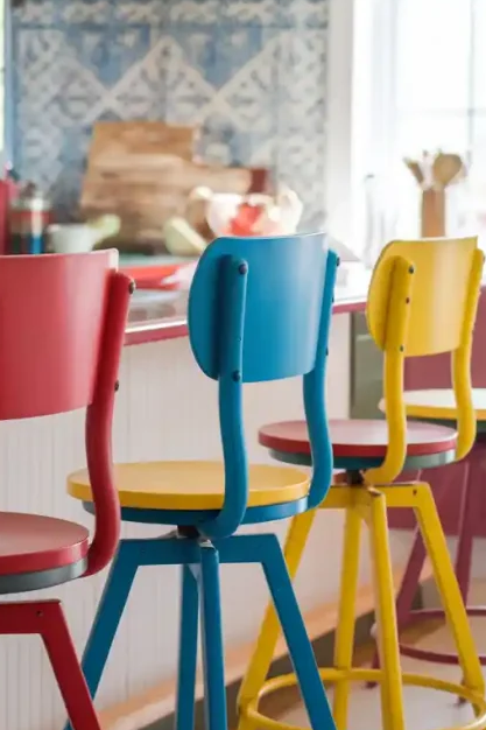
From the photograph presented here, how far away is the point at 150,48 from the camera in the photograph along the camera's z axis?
5.85 meters

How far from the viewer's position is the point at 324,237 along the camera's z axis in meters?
2.58

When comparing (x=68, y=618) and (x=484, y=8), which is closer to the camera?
(x=68, y=618)

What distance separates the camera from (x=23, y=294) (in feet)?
6.65

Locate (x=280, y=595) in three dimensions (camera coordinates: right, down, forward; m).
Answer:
(0.06, 0.34, 2.64)

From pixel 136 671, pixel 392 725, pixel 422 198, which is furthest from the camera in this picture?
pixel 422 198

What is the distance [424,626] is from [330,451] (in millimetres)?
2180

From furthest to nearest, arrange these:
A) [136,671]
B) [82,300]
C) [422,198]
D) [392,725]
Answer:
1. [422,198]
2. [136,671]
3. [392,725]
4. [82,300]

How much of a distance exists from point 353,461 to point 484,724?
0.58 m

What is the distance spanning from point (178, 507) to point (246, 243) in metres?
0.38

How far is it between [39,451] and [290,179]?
8.69 ft

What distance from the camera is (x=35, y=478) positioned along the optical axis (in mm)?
3197

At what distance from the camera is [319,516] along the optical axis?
4.33 meters

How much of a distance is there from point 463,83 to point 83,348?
12.4 ft

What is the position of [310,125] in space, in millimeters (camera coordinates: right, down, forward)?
(213, -754, 5644)

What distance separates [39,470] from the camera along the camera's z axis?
10.5ft

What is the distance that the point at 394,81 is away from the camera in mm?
5754

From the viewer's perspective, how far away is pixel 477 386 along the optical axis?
5.46 meters

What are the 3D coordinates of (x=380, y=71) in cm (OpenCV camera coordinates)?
(44, -94, 576)

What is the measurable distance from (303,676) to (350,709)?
1.34 m

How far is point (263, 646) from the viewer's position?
10.2ft

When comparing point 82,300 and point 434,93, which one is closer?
point 82,300
